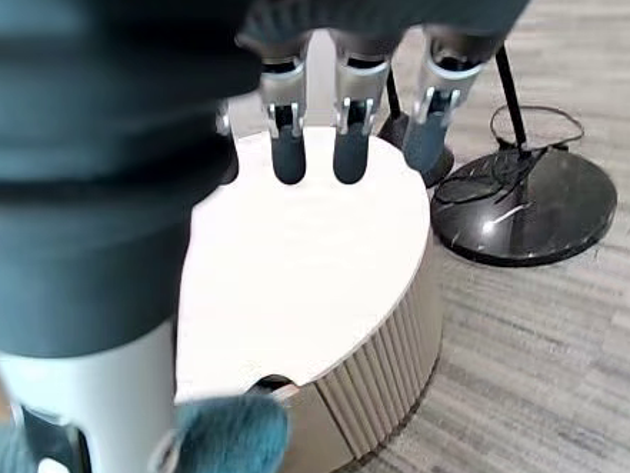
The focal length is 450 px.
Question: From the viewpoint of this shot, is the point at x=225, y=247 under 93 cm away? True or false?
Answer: True

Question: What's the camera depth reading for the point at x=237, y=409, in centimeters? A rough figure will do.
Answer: About 12 cm.

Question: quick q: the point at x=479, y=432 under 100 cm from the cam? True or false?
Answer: True

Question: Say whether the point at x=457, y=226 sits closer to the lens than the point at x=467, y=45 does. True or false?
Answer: False

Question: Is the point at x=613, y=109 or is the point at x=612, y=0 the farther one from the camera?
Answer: The point at x=612, y=0 is farther.

